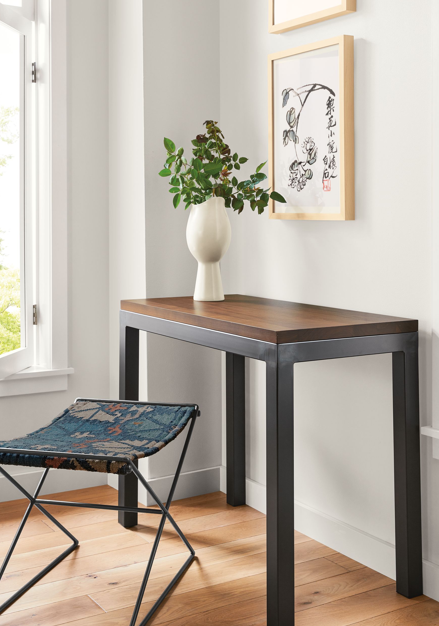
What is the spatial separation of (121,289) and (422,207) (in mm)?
1463

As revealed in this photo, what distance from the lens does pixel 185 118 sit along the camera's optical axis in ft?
9.36

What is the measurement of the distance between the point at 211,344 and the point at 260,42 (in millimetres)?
1299

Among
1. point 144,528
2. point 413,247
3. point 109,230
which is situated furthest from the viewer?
point 109,230

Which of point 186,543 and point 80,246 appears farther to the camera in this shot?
point 80,246

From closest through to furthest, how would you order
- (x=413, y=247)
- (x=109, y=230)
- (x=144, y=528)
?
(x=413, y=247) < (x=144, y=528) < (x=109, y=230)

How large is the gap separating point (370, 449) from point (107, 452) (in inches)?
35.2

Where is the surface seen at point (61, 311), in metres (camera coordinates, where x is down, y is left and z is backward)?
(-0.01, 0.70, -3.00)

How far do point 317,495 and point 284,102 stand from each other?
144 centimetres

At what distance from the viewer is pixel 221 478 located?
3.02 metres

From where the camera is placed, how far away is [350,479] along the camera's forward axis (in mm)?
2334

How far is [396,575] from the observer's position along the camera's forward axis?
6.90ft

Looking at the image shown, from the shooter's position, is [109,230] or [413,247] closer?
[413,247]

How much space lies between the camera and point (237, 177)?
2.85m

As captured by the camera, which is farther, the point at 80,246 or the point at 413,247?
the point at 80,246

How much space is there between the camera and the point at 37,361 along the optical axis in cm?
304

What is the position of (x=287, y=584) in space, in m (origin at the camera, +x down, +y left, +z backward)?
(0.74, -0.19, -1.87)

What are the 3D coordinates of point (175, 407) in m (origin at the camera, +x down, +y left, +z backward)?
(0.32, 0.15, -2.29)

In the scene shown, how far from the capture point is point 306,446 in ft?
8.35

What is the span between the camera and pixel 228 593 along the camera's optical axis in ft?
6.90

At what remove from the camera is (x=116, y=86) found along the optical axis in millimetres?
2973

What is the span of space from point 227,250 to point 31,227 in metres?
0.86

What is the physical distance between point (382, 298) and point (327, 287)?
0.89ft
